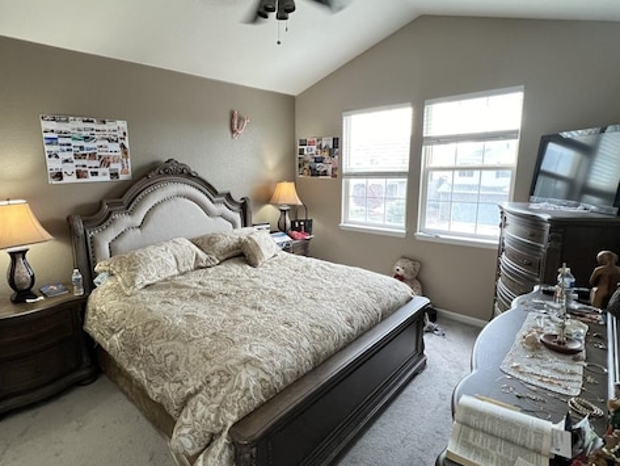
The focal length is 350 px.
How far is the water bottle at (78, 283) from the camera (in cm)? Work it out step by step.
Edges: (76, 268), (78, 295)
True size: about 21.1 cm
Apparent size = sqrt((78 - 76)^2 + (295 - 268)^2) = 27 px
Distance from the camera = focal length * true size / apparent size = 350 * 21.1 / 27 = 273.5 cm
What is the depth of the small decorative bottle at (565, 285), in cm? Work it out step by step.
Edges: (566, 263), (561, 313)
True size: about 24.0 cm
Apparent size = sqrt((566 - 561)^2 + (313 - 263)^2) = 50 px
Distance from the camera = focal length * true size / apparent size = 350 * 24.0 / 50 = 168.0 cm
